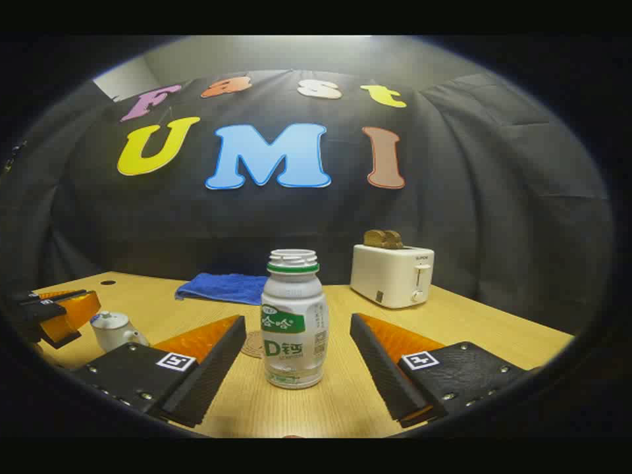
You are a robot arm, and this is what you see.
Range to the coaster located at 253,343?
25.2 centimeters
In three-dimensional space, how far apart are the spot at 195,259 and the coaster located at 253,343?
44.4 centimeters
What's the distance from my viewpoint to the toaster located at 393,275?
42.2 centimeters
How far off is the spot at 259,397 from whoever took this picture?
14.4 centimeters
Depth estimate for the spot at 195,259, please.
57.6 centimeters
